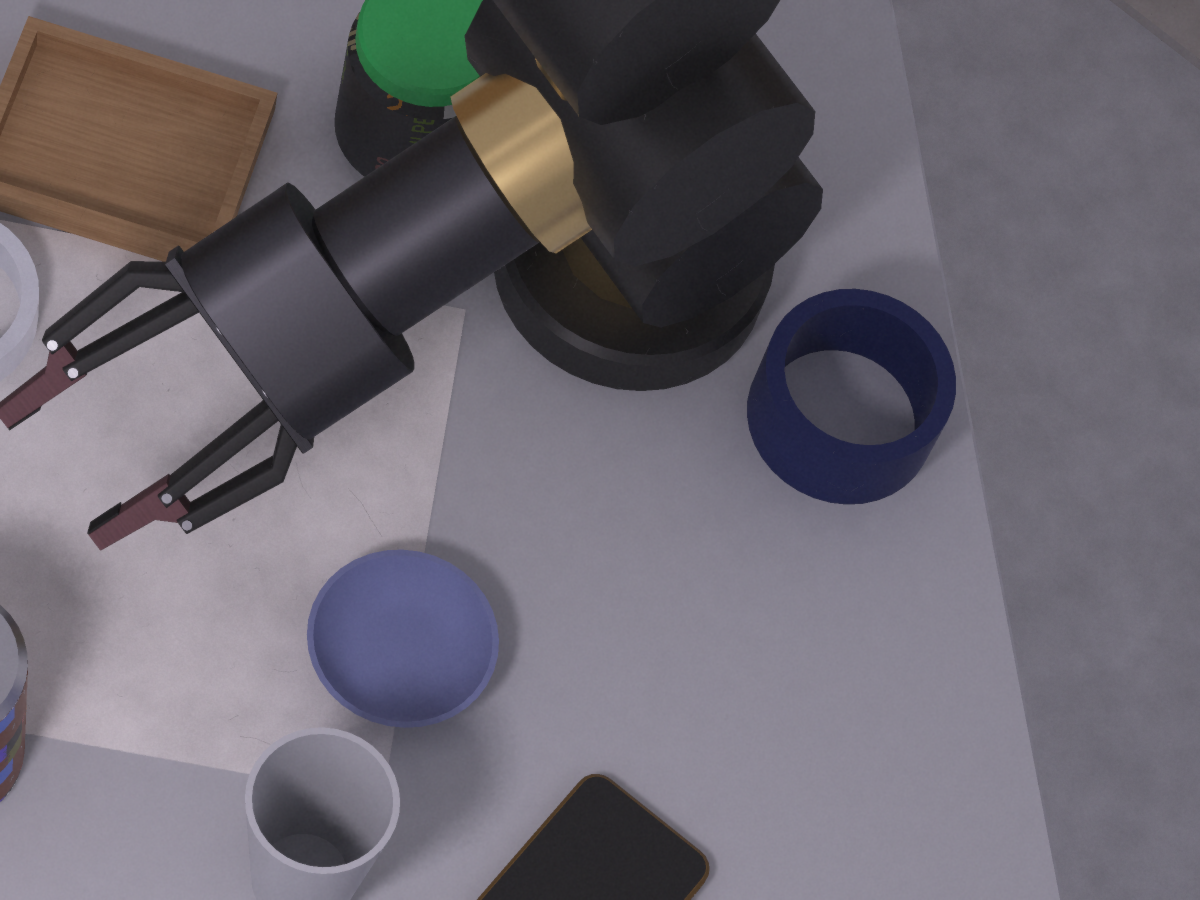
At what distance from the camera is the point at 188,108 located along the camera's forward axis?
5.890ft

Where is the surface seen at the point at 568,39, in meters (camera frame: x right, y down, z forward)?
(-0.012, -0.160, 1.404)

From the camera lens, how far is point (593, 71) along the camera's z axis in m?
1.404

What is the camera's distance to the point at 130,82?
179.7 centimetres

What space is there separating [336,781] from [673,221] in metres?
0.293

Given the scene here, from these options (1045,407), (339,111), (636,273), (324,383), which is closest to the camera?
(324,383)

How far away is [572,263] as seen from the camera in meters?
1.749

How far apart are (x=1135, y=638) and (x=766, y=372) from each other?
0.942m

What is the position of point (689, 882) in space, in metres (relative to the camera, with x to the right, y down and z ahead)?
(0.041, 0.199, 1.653)

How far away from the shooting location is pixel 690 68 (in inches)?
57.54

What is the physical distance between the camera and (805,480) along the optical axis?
68.82 inches

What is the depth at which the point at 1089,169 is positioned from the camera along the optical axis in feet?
9.105

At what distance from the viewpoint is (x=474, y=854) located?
1.651 meters

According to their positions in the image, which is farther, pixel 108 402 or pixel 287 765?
pixel 108 402

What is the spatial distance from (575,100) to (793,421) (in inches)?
13.38

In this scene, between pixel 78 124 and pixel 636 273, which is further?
pixel 78 124

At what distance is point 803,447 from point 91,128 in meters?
0.388
